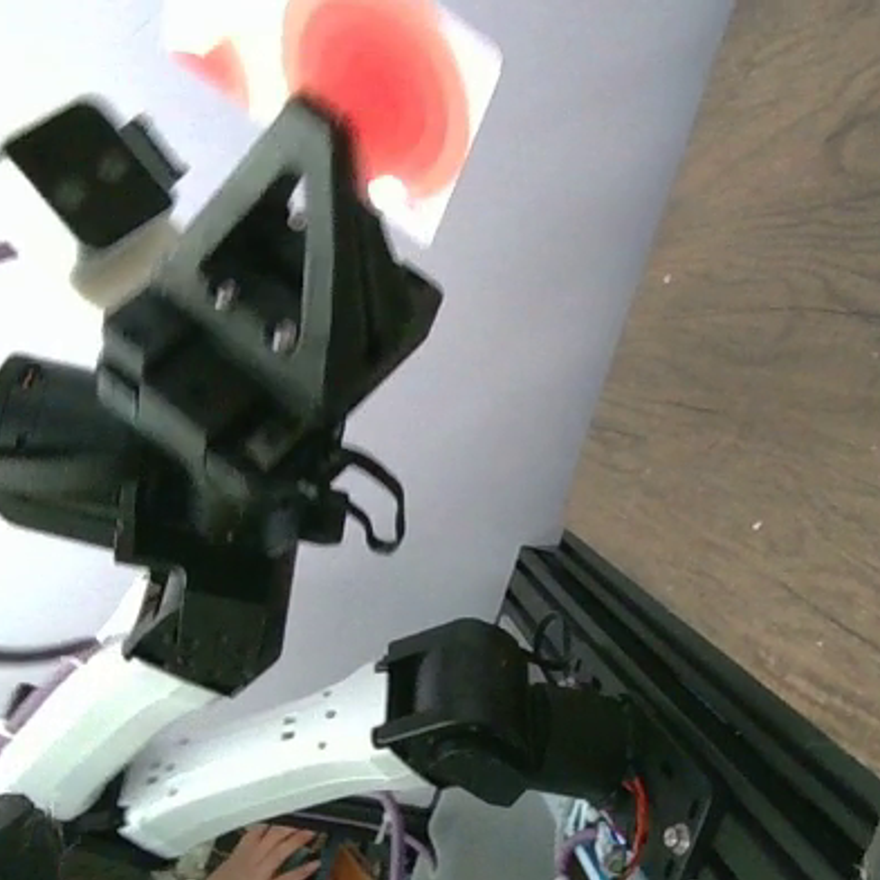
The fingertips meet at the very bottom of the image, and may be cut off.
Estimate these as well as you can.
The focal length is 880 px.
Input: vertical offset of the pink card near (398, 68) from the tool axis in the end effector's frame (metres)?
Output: Move the gripper 0.084 m up.
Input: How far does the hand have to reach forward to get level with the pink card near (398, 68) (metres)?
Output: I'd say 0.149 m.
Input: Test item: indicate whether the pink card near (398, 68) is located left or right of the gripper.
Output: It's left for the pink card near (398, 68).
